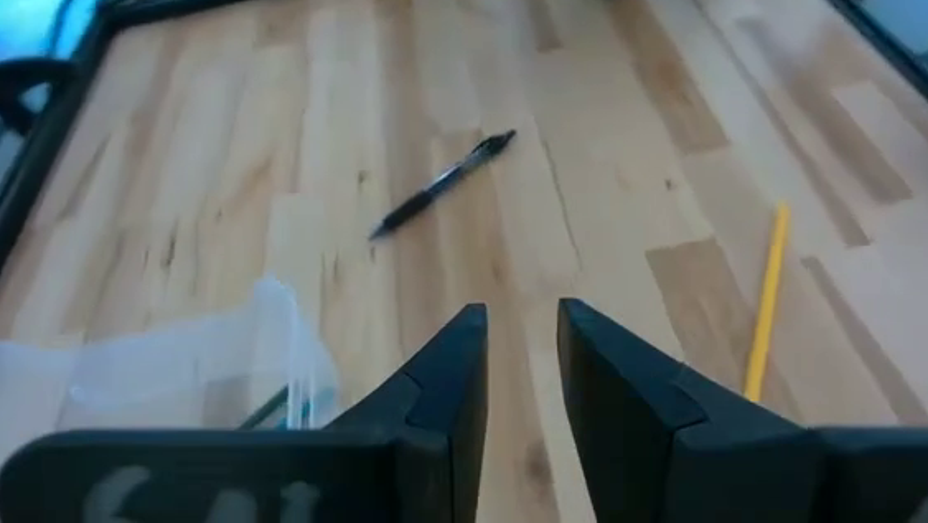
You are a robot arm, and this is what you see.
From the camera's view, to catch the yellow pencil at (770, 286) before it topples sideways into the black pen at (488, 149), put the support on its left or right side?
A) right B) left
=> B) left
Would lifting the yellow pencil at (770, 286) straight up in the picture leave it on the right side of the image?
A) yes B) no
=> A) yes
